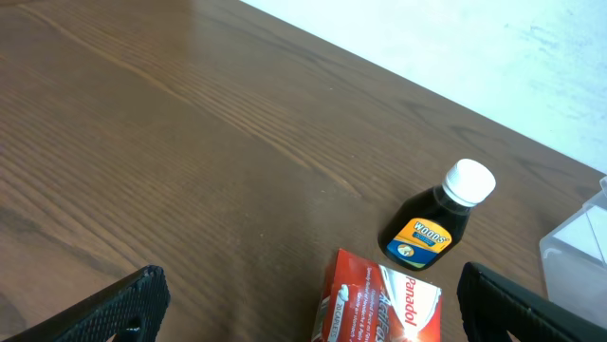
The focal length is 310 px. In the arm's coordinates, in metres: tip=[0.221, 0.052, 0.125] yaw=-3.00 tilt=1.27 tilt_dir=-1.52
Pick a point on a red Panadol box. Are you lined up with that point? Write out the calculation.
Red Panadol box: pixel (385, 304)
Spot straight below the gripper: below the image
Error right in the image ≈ 0.089 m
Error up in the image ≈ 0.045 m
Image right, in the arm's axes = (cos(yaw), sin(yaw)) = (cos(-3.00), sin(-3.00)) = (-0.990, -0.141)
Image up, in the arm's axes = (-sin(yaw), cos(yaw)) = (0.141, -0.990)
Move = error right × image right + error up × image up = 0.089 × (-0.990, -0.141) + 0.045 × (0.141, -0.990) = (-0.082, -0.057) m
Goal = tip + move = (0.221, 0.052) + (-0.082, -0.057) = (0.139, -0.005) m
Length of the move = √((-0.082)² + (-0.057)²) = 0.100 m
Lined up (within 0.02 m)? 0.100 ≥ 0.02, so no
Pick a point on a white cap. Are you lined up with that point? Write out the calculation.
White cap: pixel (469, 181)
Spot straight below the gripper: below the image
Error right in the image ≈ 0.127 m
Error up in the image ≈ 0.103 m
Image right, in the arm's axes = (cos(yaw), sin(yaw)) = (cos(-3.00), sin(-3.00)) = (-0.990, -0.141)
Image up, in the arm's axes = (-sin(yaw), cos(yaw)) = (0.141, -0.990)
Move = error right × image right + error up × image up = 0.127 × (-0.990, -0.141) + 0.103 × (0.141, -0.990) = (-0.111, -0.120) m
Goal = tip + move = (0.221, 0.052) + (-0.111, -0.120) = (0.110, -0.068) m
Length of the move = √((-0.111)² + (-0.120)²) = 0.163 m
Lined up (within 0.02 m)? 0.163 ≥ 0.02, so no
